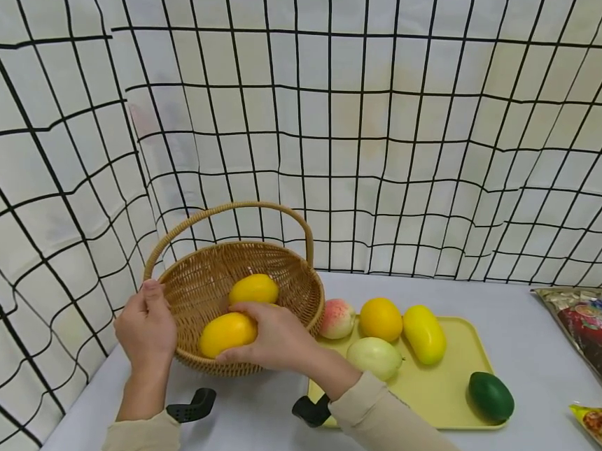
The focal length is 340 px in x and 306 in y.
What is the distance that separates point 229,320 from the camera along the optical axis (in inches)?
18.91

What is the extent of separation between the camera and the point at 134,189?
59.0 centimetres

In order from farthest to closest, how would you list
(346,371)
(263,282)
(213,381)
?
(263,282) → (213,381) → (346,371)

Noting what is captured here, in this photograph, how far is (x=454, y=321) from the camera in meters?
0.591

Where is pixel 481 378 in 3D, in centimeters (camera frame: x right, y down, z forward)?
(27.4, 26.0, 48.3)

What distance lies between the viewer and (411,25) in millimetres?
490

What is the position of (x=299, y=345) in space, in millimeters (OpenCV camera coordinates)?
(-1, 155, 398)

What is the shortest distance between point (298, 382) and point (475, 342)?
318 mm

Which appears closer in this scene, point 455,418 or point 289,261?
point 455,418

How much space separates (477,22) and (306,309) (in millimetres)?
579

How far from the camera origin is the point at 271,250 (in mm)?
663

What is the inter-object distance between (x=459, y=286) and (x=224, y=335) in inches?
20.43

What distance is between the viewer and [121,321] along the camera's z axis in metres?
0.467

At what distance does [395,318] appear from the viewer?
1.911ft

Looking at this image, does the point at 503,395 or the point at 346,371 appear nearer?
the point at 346,371

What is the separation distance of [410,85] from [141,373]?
1.908 ft

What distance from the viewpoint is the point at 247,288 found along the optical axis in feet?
2.037

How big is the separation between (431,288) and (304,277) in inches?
12.29

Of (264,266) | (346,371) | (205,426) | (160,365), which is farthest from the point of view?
(264,266)

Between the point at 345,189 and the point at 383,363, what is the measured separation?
35.3cm

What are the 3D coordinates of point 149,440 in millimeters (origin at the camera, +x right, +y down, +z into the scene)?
(-157, 252, 381)

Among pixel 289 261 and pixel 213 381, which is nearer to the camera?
pixel 213 381

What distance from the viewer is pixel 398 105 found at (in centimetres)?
55.7
